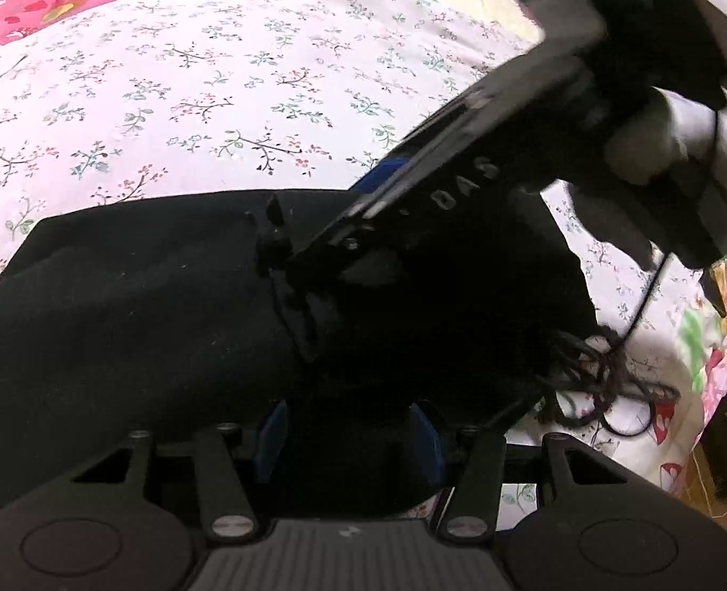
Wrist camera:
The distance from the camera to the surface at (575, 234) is 33cm.
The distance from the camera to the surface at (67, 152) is 21cm.
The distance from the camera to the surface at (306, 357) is 18cm.
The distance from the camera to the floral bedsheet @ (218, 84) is 30cm.
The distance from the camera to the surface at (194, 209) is 20cm.
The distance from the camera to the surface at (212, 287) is 19cm.
